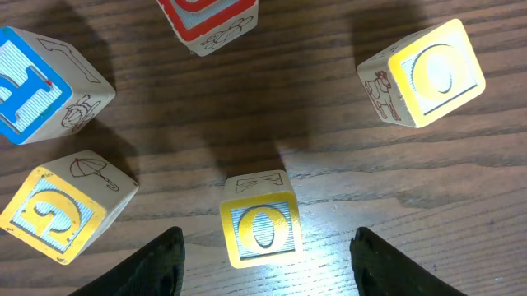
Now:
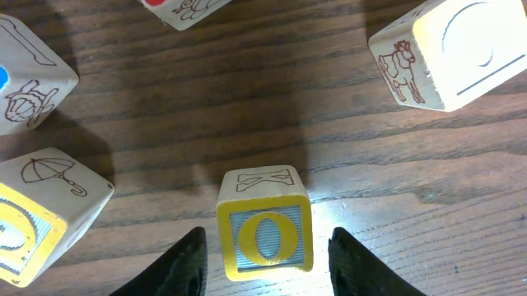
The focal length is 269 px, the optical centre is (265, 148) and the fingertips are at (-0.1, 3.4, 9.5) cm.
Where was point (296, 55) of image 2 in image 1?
[296, 78]
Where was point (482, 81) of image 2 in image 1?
[444, 105]
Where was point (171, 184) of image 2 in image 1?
[187, 184]
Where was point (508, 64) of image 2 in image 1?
[464, 91]
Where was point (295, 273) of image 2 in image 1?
[288, 260]
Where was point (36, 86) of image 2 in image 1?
[87, 99]
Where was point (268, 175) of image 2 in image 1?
[262, 178]
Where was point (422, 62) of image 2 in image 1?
[396, 88]
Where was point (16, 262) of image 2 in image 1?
[62, 243]
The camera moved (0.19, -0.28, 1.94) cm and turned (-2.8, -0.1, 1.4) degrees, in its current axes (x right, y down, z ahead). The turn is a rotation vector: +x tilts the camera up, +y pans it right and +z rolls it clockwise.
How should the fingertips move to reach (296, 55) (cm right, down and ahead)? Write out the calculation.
Match in image 1: (296, 78)
Lens distortion: small
With the camera's turn undone = (296, 78) rotated by (2.8, 0.1, -1.4) degrees = (295, 63)
Disparity in y = 63 − 55 = 8 px, too small to triangulate
Estimated depth ≈ 10.2 cm
Right of the camera = (x − centre x) × depth ÷ focal length = (296 − 265) × 10.2 ÷ 269 = 1.2 cm
Down from the camera = (y − centre y) × depth ÷ focal length = (55 − 148) × 10.2 ÷ 269 = -3.5 cm
Offset = (right, down, depth) − fingertips = (1.2, -3.5, 10.2) − (-0.1, 3.4, 9.5) = (1.3, -6.9, 0.7) cm
Is that point where the fingertips would close? no
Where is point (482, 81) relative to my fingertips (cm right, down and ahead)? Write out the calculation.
Match in image 1: (444, 105)
Lens distortion: small
With the camera's turn undone = (444, 105) rotated by (2.8, 0.1, -1.4) degrees = (445, 87)
Disparity in x = 445 − 482 = -37 px
Pixels from centre = 445 − 265 = 180 px
Depth = (focal length × move right − pixels from centre × move ahead) ÷ disparity = (269 × 0.19 − 180 × 1.94) ÷ (-37) = (51.11 − 349.2) ÷ (-37) = -298.09 ÷ (-37) = 8.1 cm
Right of the camera = (x − centre x) × depth ÷ focal length = (482 − 265) × 8.1 ÷ 269 = 6.5 cm
Down from the camera = (y − centre y) × depth ÷ focal length = (81 − 148) × 8.1 ÷ 269 = -2.0 cm
Offset = (right, down, depth) − fingertips = (6.5, -2.0, 8.1) − (-0.1, 3.4, 9.5) = (6.6, -5.4, -1.4) cm
Is that point where the fingertips would close? no
